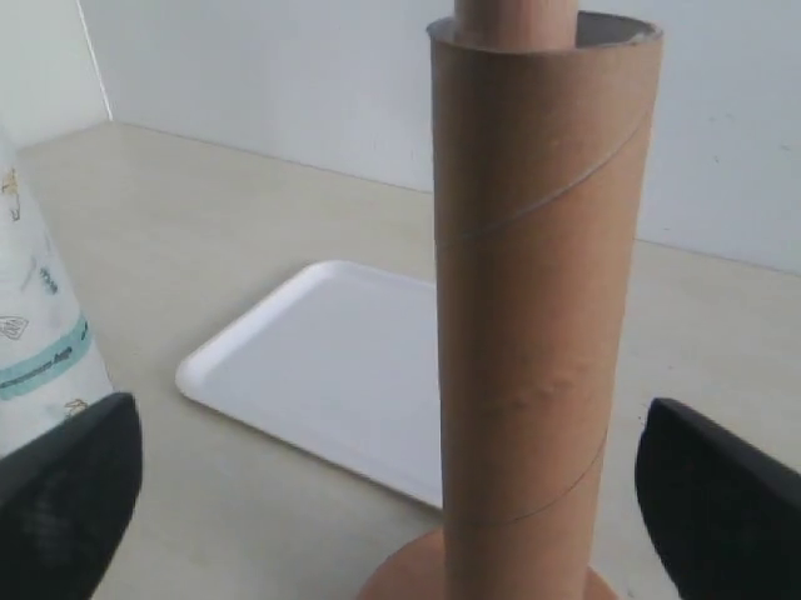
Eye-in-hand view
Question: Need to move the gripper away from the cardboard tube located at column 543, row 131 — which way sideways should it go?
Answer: left

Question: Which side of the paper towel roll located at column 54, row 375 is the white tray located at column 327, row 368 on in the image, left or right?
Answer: right

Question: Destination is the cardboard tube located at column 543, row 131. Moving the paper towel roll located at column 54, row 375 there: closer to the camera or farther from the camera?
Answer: closer

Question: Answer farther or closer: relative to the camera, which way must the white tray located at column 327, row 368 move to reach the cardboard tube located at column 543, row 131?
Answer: closer

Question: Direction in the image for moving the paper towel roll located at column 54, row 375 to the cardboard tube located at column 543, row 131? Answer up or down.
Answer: up

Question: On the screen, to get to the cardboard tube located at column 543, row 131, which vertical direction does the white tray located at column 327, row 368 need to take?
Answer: up

